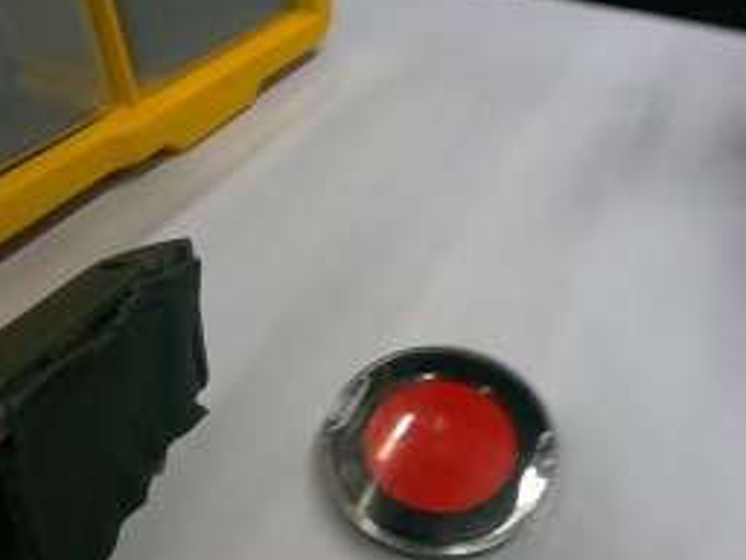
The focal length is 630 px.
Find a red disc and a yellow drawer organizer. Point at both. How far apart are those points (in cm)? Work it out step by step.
Red disc: pixel (438, 444), depth ~ 16.5 cm
Yellow drawer organizer: pixel (71, 24), depth ~ 21.7 cm
Offset across the image ~ 18.1 cm
Depth offset = 21.7 - 16.5 = 5.2 cm
Straight-line distance = sqrt(offset across the image**2 + depth offset**2) = sqrt(18.1**2 + 5.2**2) = 18.8 cm
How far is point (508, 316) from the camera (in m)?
0.21
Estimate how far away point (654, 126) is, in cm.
32.1
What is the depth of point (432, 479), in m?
0.16
